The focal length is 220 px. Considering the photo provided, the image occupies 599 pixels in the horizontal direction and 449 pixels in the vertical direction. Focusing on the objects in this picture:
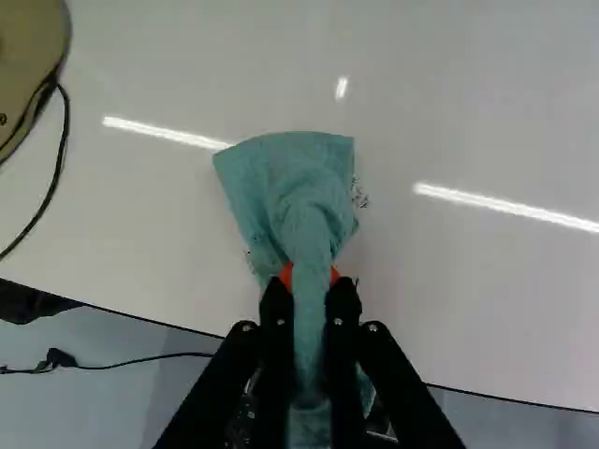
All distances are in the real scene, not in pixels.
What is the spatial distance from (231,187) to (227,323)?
0.396ft

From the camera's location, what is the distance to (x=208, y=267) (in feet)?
0.688

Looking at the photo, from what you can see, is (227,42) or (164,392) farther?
(164,392)

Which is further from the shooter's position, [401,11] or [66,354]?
[66,354]

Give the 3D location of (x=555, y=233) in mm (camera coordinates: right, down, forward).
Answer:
(236, -1, 204)

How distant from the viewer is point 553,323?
7.59 inches

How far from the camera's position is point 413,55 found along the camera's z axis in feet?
0.779

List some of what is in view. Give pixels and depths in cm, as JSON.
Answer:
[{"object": "green towel", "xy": [300, 201], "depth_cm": 14.5}]

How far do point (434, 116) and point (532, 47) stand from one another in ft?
0.503

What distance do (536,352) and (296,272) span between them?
9.24 inches

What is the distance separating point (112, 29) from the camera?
0.257m

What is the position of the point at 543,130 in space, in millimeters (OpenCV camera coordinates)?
(244, -107, 220)

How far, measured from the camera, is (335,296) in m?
0.121

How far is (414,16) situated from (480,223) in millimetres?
244

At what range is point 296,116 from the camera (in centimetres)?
23.0

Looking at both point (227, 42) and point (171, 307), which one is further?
point (227, 42)

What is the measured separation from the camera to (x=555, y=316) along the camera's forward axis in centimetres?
19.3

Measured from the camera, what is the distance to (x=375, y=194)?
0.707ft
